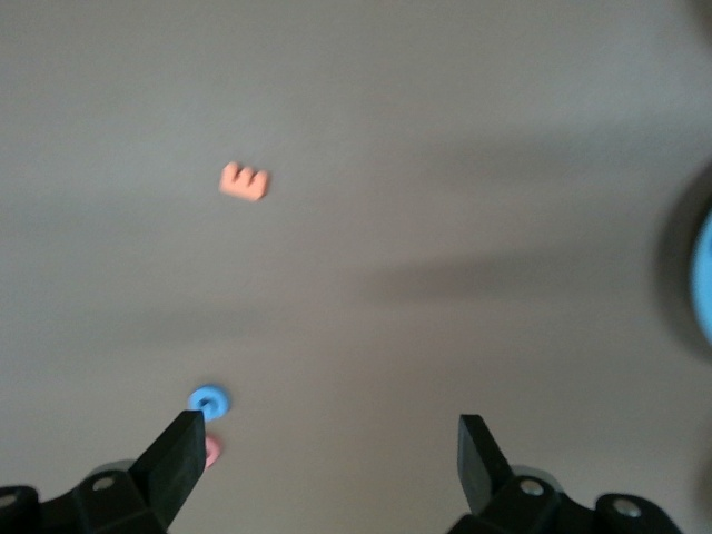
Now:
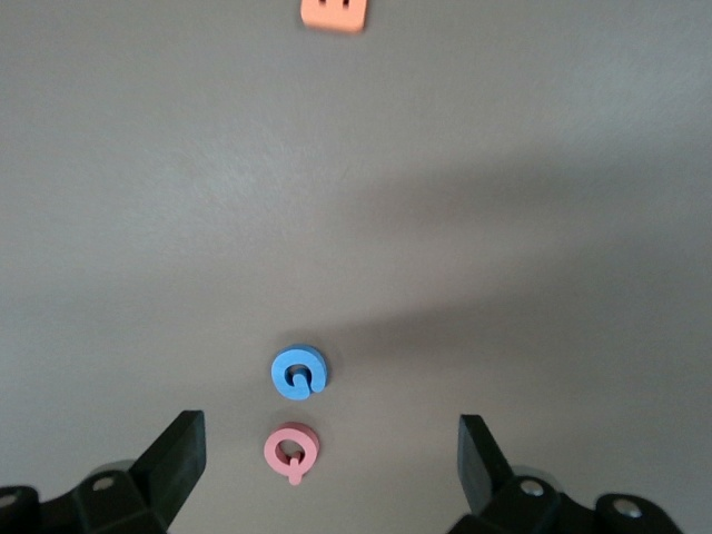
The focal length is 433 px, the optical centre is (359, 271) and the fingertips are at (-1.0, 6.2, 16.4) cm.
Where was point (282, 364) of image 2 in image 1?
[196, 397]
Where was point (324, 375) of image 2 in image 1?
[226, 405]
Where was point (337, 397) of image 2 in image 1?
[235, 419]
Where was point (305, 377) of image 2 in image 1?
[212, 406]
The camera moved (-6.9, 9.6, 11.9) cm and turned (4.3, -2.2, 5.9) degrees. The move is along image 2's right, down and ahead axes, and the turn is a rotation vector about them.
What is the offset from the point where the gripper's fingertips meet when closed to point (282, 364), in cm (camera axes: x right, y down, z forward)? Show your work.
Match in image 1: (196, 397)
Lens distortion: small
Without the rotation = (196, 397) rotated by (-4.3, 2.2, -5.9) degrees = (226, 447)
Parallax in y = 447 - 364 = 83 px
Pixels from centre = 447 - 271 = 176 px
Depth = (focal length * move down - pixels from centre * move ahead) / parallax = (433 * 9.6 - 176 * 11.9) / 83 = (4156.8 - 2094.4) / 83 = 2062.4 / 83 = 24.8 cm
Right of the camera = (x - centre x) * depth / focal length = (282 - 359) * 24.8 / 433 = -4.4 cm
Down from the camera = (y - centre y) * depth / focal length = (364 - 271) * 24.8 / 433 = 5.3 cm
From the fingertips = (right, down, depth) - fingertips = (-4.4, 5.3, 24.8) - (-1.0, 6.2, 16.4) = (-3.4, -0.9, 8.4) cm
Between the fingers? no
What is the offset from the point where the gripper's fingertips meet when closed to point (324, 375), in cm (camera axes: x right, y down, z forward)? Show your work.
Match in image 1: (226, 405)
Lens distortion: small
Without the rotation = (226, 405) rotated by (-4.3, 2.2, -5.9) degrees = (257, 452)
Parallax in y = 452 - 375 = 77 px
Pixels from centre = 452 - 271 = 181 px
Depth = (focal length * move down - pixels from centre * move ahead) / parallax = (433 * 9.6 - 181 * 11.9) / 77 = (4156.8 - 2153.9) / 77 = 2002.9 / 77 = 26.0 cm
Right of the camera = (x - centre x) * depth / focal length = (324 - 359) * 26.0 / 433 = -2.1 cm
Down from the camera = (y - centre y) * depth / focal length = (375 - 271) * 26.0 / 433 = 6.2 cm
From the fingertips = (right, down, depth) - fingertips = (-2.1, 6.2, 26.0) - (-1.0, 6.2, 16.4) = (-1.1, 0.0, 9.6) cm
Between the fingers? no
